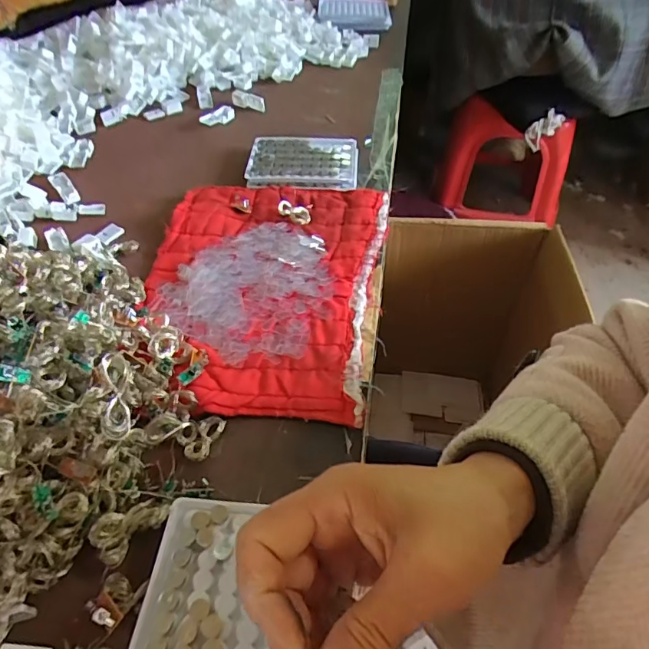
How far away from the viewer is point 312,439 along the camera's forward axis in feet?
1.23

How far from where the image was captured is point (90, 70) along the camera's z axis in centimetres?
73.5

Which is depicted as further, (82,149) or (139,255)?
(82,149)

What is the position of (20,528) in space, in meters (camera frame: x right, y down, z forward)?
(-0.176, 0.118, 0.286)

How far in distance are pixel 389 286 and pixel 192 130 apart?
520 mm

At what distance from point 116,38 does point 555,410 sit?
2.644 feet

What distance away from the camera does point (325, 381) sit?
40.1 centimetres

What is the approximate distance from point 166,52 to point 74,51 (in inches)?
5.25

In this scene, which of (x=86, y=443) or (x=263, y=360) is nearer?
(x=86, y=443)

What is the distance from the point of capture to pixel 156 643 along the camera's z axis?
27.0 centimetres

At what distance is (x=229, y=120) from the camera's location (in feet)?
2.35

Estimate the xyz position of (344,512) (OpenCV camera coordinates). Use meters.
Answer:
(0.008, 0.075, 0.196)

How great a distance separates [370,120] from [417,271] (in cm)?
36.1

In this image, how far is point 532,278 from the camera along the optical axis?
98.7cm

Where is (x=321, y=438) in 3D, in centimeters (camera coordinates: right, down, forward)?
(-0.3, 8.7, 37.5)

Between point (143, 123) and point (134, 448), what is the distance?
53.6 cm

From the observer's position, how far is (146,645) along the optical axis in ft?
0.89

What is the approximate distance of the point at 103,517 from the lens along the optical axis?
0.998 feet

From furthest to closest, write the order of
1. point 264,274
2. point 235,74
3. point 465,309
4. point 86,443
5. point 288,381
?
point 465,309, point 235,74, point 264,274, point 288,381, point 86,443

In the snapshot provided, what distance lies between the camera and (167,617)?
0.916ft

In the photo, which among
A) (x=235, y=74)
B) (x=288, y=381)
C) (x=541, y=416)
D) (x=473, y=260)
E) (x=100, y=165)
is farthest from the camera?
(x=473, y=260)

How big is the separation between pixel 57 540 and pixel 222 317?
0.703 feet

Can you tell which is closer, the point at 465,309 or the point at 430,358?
the point at 465,309
